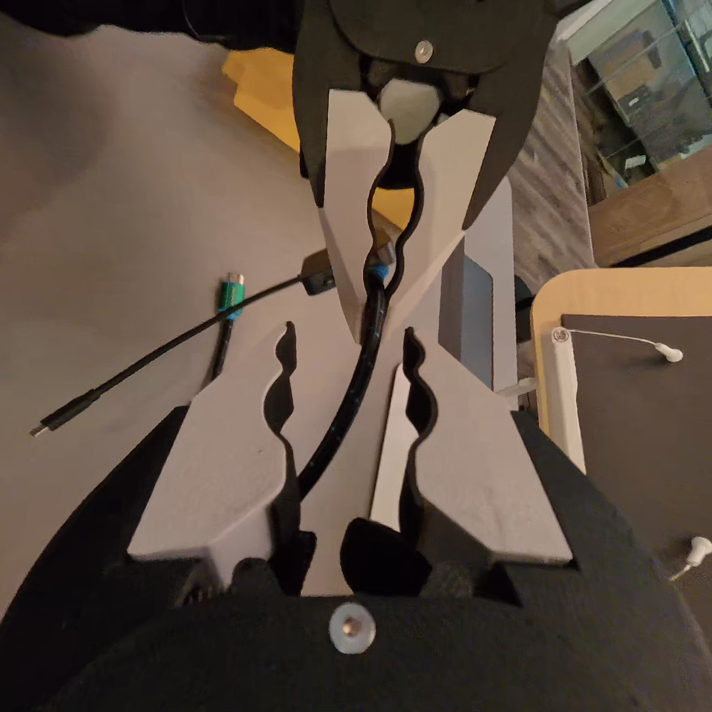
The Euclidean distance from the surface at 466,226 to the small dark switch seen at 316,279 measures 4.2 in.
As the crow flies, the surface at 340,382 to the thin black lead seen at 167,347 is 6.6 in.
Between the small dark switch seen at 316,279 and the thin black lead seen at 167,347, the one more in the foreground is the small dark switch.
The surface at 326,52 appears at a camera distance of 5.5 in.
